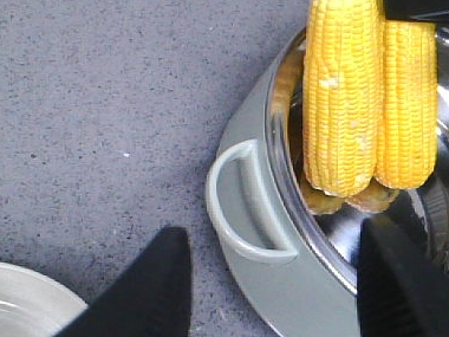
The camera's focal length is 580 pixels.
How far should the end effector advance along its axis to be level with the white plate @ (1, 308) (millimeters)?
189

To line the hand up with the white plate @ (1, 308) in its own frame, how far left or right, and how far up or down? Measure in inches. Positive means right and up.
(-6.3, -6.5)

